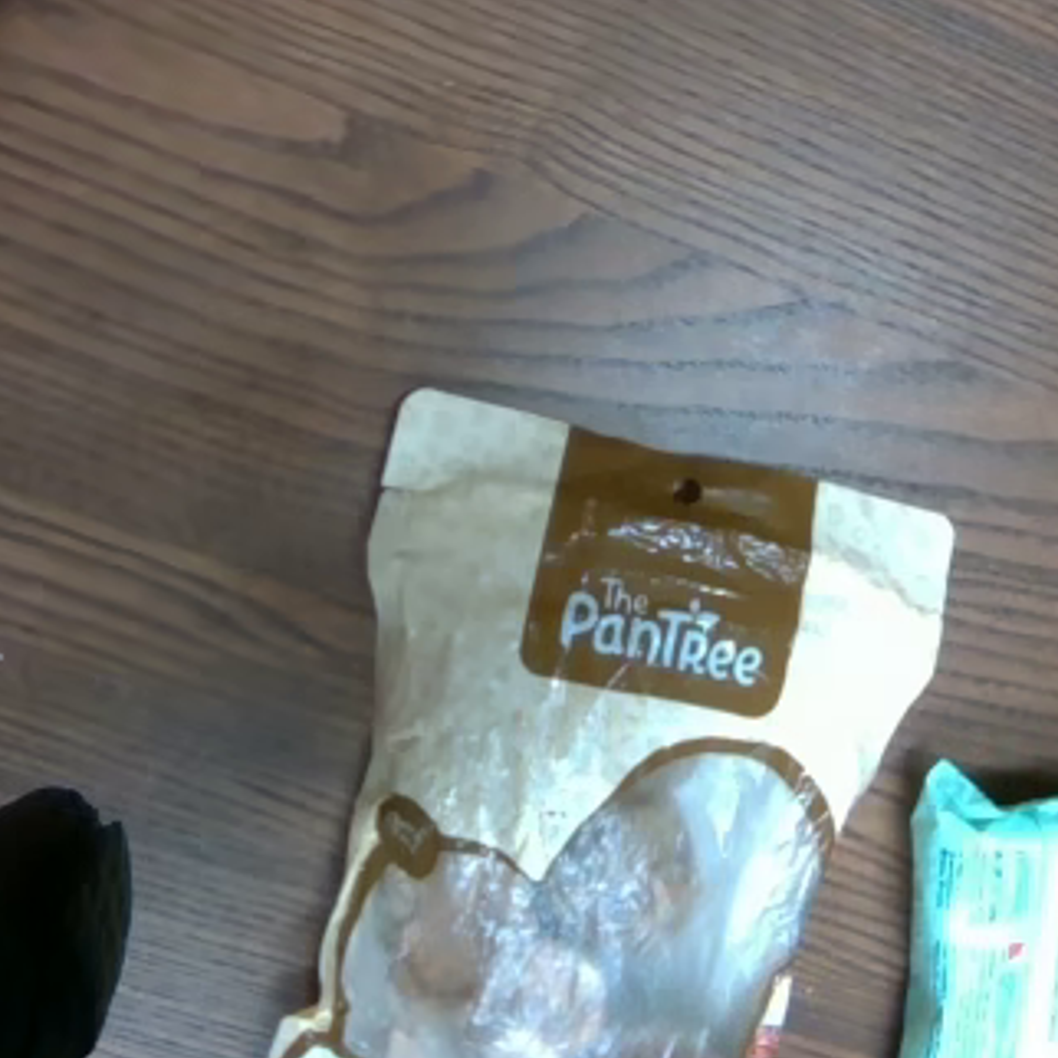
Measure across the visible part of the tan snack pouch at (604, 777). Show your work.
Real size ~ 12.8 cm
Opposite edges: (371, 732), (842, 824)
Apparent size = sqrt((842 - 371)**2 + (824 - 732)**2) = 480 px
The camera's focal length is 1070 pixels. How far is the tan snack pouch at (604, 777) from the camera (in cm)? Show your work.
Depth = focal length * real size / apparent size = 1070 * 12.8 / 480 = 28.5 cm
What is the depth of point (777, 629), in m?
0.28
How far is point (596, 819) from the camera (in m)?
0.27
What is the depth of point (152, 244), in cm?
27.7
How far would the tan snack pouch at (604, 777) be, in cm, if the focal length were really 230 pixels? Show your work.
Depth = focal length * real size / apparent size = 230 * 12.8 / 480 = 6.1 cm
